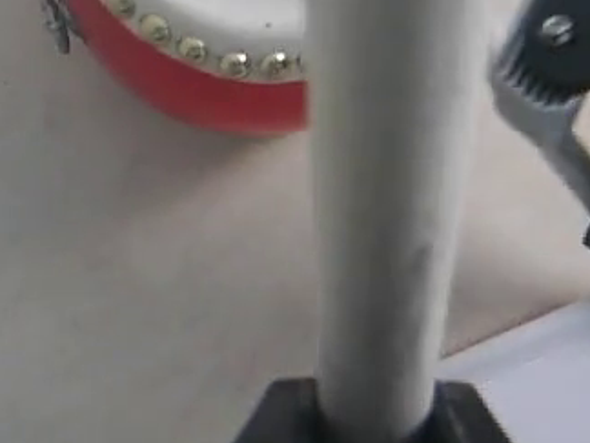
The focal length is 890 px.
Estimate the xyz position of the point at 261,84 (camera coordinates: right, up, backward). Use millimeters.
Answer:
(-10, 42, -275)

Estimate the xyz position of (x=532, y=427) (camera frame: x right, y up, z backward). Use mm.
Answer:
(100, -86, -371)

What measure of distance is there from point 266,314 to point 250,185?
2.09 inches

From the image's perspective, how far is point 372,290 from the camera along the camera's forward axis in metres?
0.084

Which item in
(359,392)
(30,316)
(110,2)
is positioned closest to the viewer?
(359,392)

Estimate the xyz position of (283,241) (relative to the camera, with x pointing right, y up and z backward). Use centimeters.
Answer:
(-0.5, -0.8, -36.9)

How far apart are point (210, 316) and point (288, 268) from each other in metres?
0.036

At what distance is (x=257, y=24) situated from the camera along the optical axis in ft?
0.874

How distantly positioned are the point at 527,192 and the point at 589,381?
0.085m

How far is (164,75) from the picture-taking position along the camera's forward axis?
28.1 cm

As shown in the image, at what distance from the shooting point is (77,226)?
0.361m

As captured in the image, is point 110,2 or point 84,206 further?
point 84,206

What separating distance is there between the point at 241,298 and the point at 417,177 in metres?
0.295

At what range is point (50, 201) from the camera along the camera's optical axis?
0.361m

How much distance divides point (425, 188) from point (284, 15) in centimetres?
20.1

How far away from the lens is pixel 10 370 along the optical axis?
35.5 cm

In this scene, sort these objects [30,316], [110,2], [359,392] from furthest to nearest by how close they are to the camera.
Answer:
[30,316] → [110,2] → [359,392]

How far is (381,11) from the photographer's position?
0.063 m

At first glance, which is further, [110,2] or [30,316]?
[30,316]

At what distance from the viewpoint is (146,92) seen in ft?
0.979

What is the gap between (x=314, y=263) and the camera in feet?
1.211

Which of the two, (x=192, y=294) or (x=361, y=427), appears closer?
(x=361, y=427)
